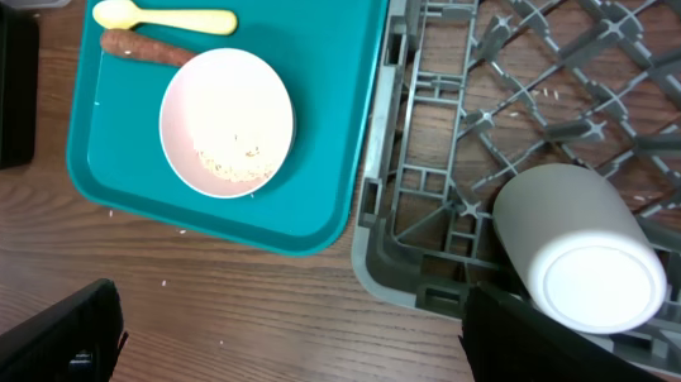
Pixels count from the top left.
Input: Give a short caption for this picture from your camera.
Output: Teal tray beside a grey dish rack
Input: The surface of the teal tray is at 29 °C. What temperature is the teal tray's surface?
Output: 29 °C
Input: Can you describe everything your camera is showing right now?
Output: I'm looking down at a brown wood-grain surface with a teal tray holding a pale bowl with some crumbs in it, a yellow spoon and a brownish-orange, carrot-like stick. To the right is a grey dish rack with a white cup-shaped item lying on its side. My dark gripper fingers show at the bottom corners, and part of a black object is at the left edge.
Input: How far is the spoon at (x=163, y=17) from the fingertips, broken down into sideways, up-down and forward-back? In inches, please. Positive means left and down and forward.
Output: +4.8, -1.1, +13.1
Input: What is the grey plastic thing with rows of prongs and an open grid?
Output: It looks like a dish rack.
